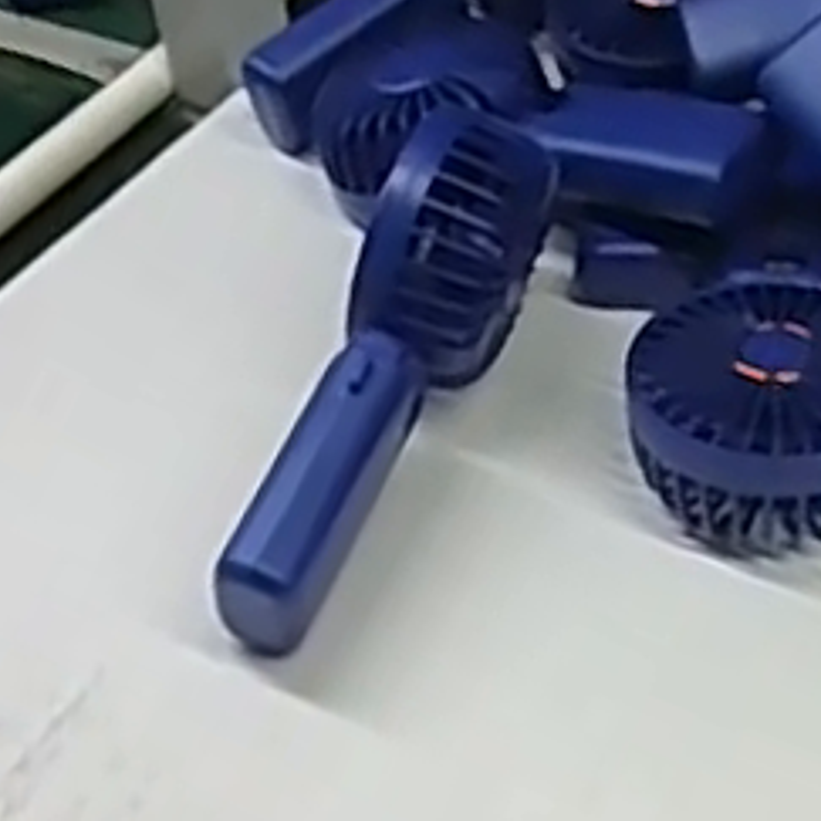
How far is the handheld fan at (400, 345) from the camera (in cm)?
57.3
